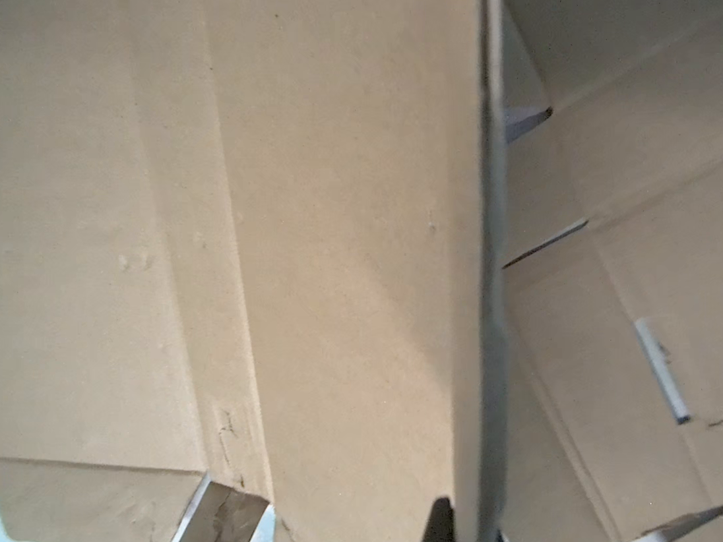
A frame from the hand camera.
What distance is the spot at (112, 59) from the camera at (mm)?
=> 222
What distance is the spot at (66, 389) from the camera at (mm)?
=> 269
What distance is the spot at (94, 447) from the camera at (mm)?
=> 274
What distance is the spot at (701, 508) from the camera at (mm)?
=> 203
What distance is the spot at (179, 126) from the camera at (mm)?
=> 214
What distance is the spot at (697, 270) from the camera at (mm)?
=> 175
